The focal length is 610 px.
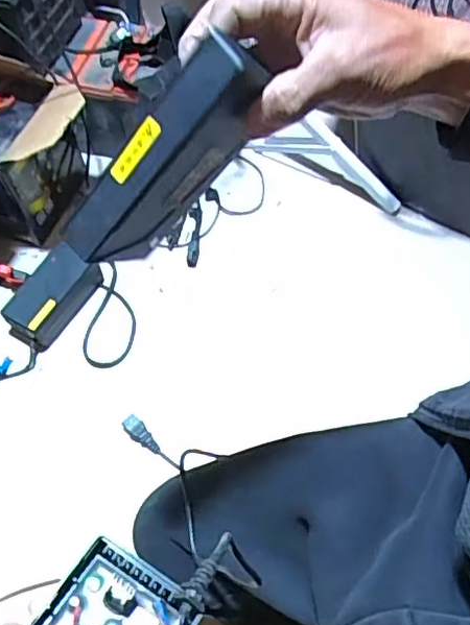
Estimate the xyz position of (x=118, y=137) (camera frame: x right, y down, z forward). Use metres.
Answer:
(-0.211, -0.317, 1.107)

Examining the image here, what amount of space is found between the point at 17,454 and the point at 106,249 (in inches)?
25.74

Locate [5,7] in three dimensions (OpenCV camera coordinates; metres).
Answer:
(-0.336, -0.447, 0.901)

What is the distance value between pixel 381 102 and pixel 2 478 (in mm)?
797

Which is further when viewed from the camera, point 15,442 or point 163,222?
point 15,442

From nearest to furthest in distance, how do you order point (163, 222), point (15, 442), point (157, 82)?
point (163, 222), point (15, 442), point (157, 82)

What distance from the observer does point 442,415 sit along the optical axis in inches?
17.37

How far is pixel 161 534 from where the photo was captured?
581 millimetres

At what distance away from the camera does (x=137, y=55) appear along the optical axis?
101.3 centimetres

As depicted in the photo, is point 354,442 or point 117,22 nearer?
point 354,442

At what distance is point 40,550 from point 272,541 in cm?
48.9

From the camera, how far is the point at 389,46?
0.323 metres

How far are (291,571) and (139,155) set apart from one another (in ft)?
1.183

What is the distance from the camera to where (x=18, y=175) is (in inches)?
37.03

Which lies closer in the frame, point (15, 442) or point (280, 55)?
point (280, 55)

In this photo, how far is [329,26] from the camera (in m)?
0.326

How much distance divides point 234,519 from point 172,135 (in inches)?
13.99

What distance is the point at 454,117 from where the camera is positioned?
38.4 cm

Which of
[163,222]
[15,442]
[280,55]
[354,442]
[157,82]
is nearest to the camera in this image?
[280,55]

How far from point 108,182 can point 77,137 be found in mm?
822

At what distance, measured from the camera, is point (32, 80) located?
3.074 ft

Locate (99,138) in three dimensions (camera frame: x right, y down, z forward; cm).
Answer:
(-24.6, -31.7, 111.4)

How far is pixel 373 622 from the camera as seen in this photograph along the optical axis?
380 mm
